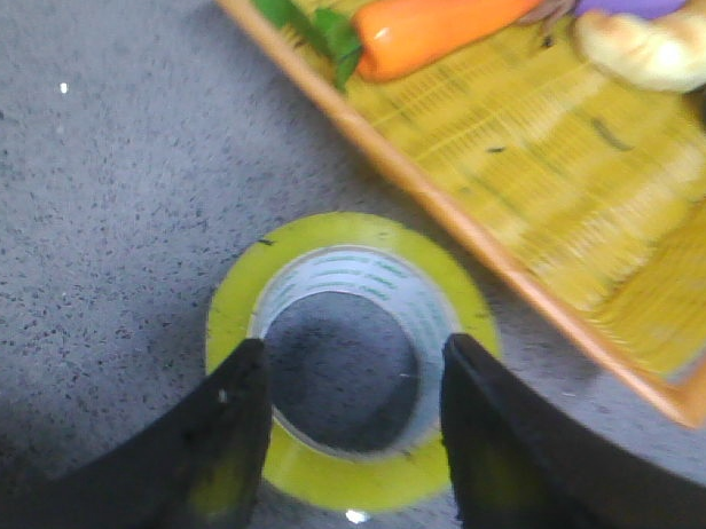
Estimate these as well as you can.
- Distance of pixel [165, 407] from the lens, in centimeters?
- about 23.3 cm
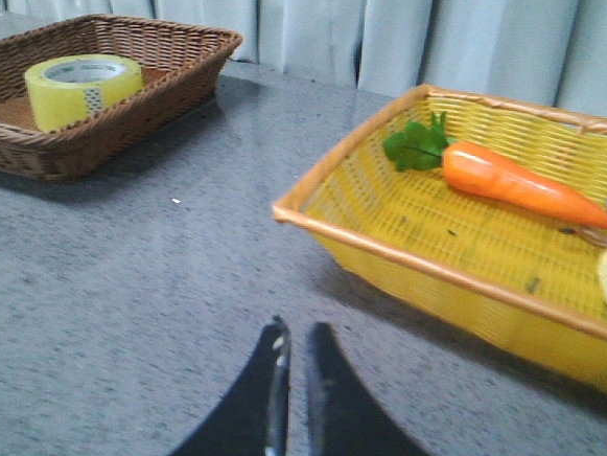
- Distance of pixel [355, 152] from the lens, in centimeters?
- about 40.3 cm
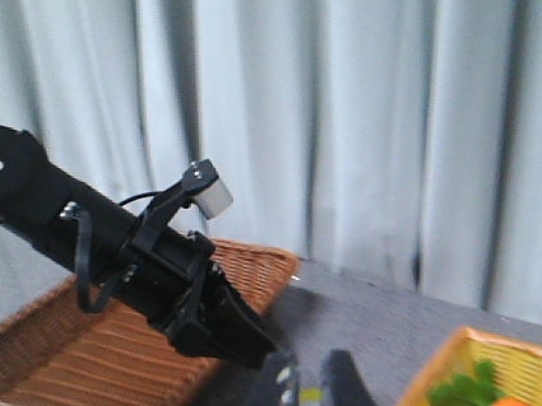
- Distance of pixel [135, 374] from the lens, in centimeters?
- about 64.2 cm
